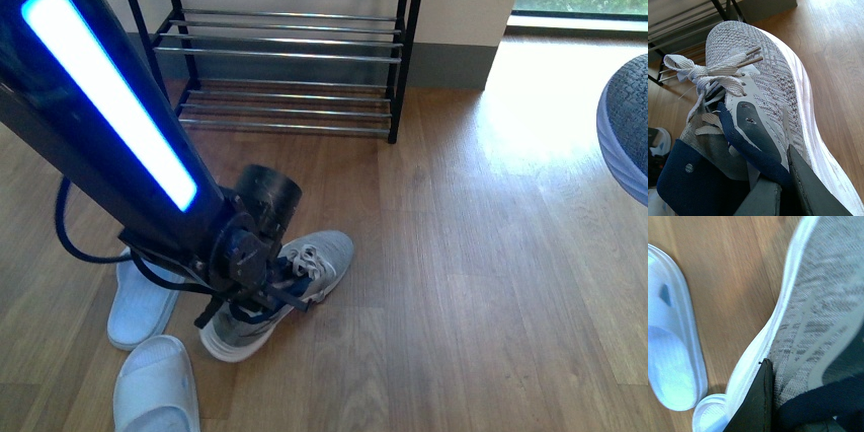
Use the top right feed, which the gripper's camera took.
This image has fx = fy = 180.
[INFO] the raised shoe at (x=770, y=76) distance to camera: 14.3 cm
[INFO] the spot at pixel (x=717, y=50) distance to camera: 17.8 cm
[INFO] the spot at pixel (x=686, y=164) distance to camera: 11.9 cm
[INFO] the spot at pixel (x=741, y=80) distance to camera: 12.5 cm
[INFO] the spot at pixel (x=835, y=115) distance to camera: 56.3 cm
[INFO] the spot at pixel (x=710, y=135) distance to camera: 12.7 cm
